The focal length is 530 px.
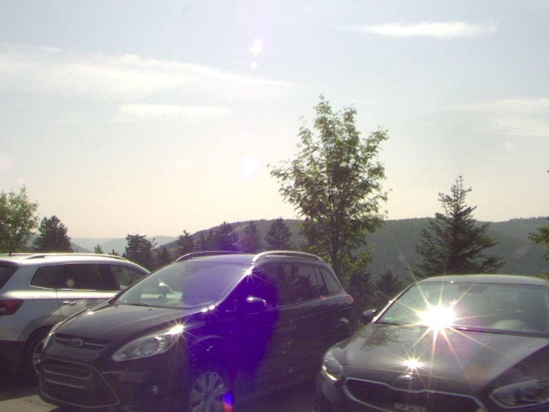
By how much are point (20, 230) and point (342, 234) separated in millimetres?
16092

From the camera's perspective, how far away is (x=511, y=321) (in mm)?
6091

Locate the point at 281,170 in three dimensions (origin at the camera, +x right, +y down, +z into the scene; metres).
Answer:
(0.11, -0.63, 10.16)

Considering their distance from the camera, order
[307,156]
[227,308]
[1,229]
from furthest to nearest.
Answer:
[1,229] > [307,156] > [227,308]

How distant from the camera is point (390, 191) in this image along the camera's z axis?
10.4m

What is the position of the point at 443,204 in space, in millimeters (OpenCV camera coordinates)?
(6412, -29, 20817)

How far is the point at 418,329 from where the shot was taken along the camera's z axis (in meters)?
4.15

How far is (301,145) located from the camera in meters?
10.5

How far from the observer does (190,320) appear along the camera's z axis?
457 centimetres

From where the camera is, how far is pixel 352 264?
10.6m

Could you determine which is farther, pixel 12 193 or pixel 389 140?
pixel 12 193

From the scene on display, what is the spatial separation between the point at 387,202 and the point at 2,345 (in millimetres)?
7198

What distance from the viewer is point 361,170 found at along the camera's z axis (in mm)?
10224

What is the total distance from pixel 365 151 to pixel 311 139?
1.06 m

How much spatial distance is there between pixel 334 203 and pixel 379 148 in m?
1.24

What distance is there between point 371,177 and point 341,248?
148cm

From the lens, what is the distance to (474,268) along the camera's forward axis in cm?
2009

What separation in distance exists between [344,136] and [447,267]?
458 inches

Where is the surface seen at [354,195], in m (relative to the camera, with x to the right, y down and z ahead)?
(1.44, -0.18, 9.74)

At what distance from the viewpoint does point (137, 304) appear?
17.0ft

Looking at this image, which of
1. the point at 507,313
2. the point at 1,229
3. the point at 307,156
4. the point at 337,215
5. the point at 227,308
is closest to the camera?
the point at 227,308

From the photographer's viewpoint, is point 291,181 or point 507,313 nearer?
point 507,313

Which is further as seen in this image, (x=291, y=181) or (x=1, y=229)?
(x=1, y=229)
